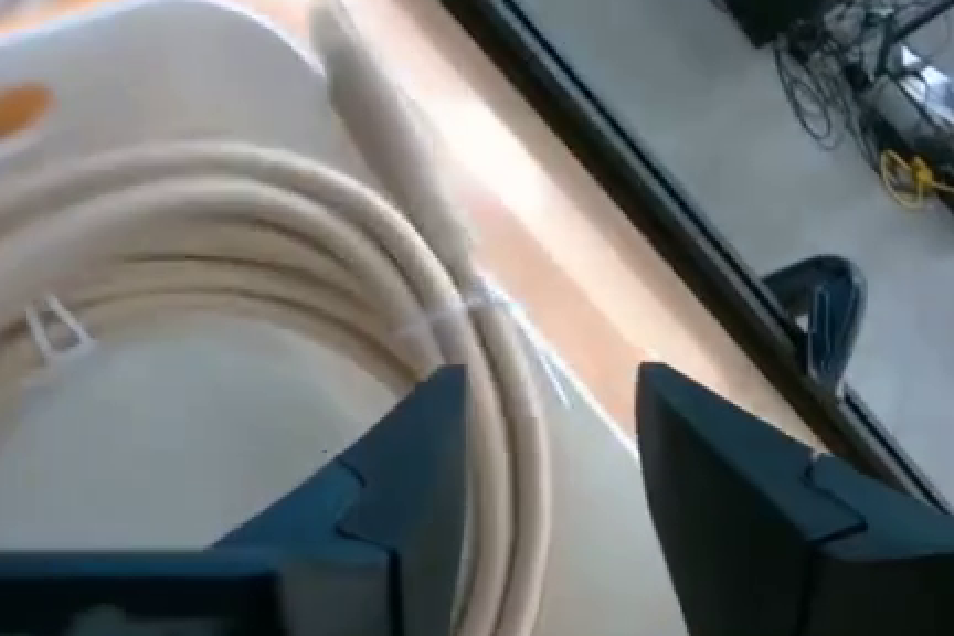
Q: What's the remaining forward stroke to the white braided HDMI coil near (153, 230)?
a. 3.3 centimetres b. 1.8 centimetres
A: a
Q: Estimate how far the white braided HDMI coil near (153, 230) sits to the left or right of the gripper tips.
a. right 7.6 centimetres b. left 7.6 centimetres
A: b
